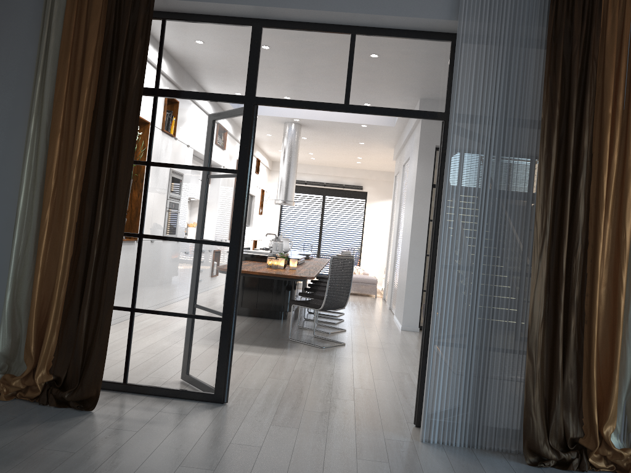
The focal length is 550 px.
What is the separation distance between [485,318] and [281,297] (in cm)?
442

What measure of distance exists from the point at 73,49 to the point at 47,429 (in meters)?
2.39

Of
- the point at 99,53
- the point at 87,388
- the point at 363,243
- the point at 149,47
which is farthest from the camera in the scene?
the point at 363,243

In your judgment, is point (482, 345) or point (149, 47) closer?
point (482, 345)

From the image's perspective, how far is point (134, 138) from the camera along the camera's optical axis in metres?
3.49

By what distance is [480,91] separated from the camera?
3483 millimetres

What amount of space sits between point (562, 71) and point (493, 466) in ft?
7.93

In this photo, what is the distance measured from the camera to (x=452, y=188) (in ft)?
11.5

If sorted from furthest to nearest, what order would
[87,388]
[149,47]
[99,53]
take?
[149,47] → [99,53] → [87,388]

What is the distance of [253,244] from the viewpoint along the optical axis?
14.8m

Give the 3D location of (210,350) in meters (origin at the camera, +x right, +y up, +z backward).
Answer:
(-0.73, -0.89, -3.80)

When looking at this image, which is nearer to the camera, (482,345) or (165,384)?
(482,345)

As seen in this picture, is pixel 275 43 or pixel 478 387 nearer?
pixel 478 387

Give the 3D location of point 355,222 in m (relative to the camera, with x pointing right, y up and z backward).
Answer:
(1.22, 0.01, -16.46)

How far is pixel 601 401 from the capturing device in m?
3.30

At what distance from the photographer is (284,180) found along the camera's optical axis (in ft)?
34.2

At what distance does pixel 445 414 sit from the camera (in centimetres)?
344

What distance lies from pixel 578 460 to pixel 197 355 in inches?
97.9

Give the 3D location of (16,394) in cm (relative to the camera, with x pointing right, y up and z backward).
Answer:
(-190, -110, -348)

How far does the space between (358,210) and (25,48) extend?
1340cm

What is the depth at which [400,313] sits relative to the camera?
816 centimetres

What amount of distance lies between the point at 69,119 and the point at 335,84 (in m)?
1.80

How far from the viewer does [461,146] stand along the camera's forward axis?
3495 mm
